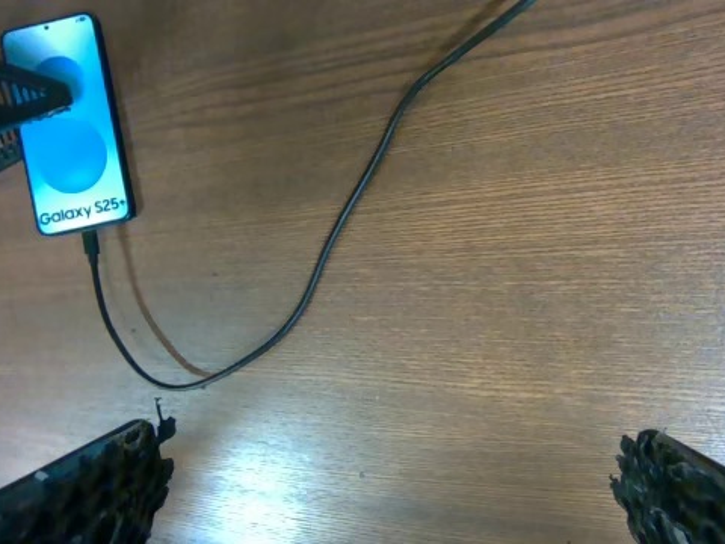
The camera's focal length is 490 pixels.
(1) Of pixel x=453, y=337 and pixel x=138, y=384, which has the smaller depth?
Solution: Pixel x=453, y=337
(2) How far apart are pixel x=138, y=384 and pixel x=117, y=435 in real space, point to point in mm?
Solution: Roughly 344 millimeters
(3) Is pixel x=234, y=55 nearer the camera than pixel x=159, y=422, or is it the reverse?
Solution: Pixel x=234, y=55
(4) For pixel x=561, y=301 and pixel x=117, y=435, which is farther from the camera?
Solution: Pixel x=561, y=301
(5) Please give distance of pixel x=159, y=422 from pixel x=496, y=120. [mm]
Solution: Roughly 329 millimeters
